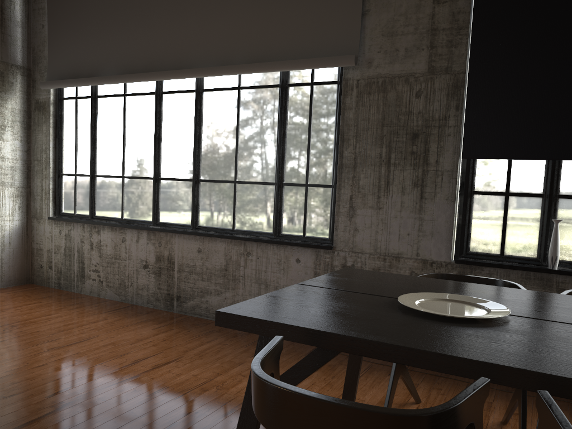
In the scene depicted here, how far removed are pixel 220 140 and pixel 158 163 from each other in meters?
0.94

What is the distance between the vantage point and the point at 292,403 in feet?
4.57

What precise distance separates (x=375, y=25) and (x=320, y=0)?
63 centimetres

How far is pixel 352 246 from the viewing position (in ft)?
16.0

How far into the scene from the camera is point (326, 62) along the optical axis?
472cm

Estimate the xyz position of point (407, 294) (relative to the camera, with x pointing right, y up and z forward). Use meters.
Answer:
(0.64, -0.34, 2.62)

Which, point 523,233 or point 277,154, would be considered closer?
point 523,233

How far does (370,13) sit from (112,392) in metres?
3.97

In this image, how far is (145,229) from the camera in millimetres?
6035

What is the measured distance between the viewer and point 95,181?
6604 mm

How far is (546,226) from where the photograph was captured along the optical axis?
413cm

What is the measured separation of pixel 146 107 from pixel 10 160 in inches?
86.7

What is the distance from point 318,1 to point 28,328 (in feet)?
14.4

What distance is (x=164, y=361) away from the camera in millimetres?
4322

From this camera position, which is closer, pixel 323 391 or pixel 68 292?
pixel 323 391

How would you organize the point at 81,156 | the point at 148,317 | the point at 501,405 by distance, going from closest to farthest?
the point at 501,405 → the point at 148,317 → the point at 81,156

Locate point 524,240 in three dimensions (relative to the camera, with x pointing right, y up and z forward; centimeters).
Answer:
(204, -9, 424)

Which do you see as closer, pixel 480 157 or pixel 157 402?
pixel 157 402

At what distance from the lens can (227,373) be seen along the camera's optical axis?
13.4 ft

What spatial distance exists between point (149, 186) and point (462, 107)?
12.4 feet

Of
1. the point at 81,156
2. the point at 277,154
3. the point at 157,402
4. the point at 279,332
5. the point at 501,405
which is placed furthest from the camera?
the point at 81,156

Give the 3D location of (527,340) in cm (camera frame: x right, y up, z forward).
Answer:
(95, -43, 195)

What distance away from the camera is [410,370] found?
14.4ft
